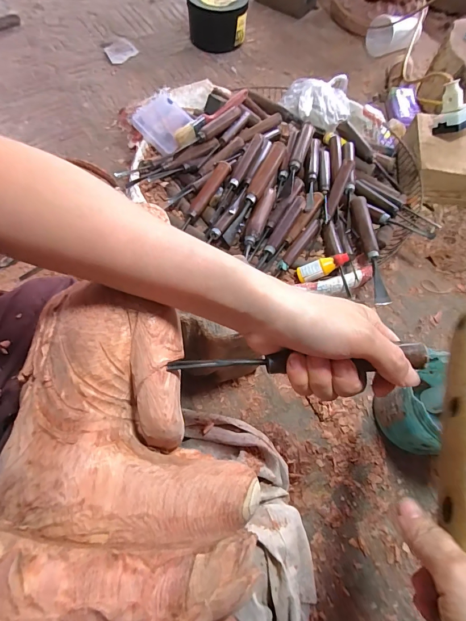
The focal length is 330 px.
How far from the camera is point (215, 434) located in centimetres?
36.1

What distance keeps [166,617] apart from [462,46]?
0.952 m

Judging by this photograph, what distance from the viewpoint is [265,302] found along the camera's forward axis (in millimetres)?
204

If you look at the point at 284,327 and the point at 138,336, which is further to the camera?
the point at 138,336

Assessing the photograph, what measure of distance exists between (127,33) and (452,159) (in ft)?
2.843

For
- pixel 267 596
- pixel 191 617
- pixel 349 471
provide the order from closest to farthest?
1. pixel 191 617
2. pixel 267 596
3. pixel 349 471

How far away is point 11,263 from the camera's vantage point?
1.828 ft

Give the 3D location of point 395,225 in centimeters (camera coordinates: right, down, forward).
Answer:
(25.4, -13.3, 52.2)

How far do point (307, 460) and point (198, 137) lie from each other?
20.61 inches

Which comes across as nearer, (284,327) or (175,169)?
(284,327)

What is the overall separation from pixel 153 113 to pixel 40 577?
65.1 centimetres

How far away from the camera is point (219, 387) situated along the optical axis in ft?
1.527

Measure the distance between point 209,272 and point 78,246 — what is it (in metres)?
0.083

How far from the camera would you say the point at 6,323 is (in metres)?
0.371

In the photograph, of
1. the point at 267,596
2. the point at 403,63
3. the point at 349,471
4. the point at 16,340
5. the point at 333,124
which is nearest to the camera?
the point at 267,596

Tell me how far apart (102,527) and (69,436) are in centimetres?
5.7

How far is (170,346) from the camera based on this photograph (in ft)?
0.771

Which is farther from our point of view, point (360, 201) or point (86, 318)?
point (360, 201)

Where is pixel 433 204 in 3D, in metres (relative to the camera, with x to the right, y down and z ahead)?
(0.362, -0.192, 0.602)

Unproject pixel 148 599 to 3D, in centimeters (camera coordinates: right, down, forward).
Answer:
(-4.5, 15.4, 17.8)

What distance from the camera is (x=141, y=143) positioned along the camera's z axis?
596mm

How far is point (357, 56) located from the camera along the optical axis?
82.1 centimetres

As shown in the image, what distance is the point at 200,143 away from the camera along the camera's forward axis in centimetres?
57.0
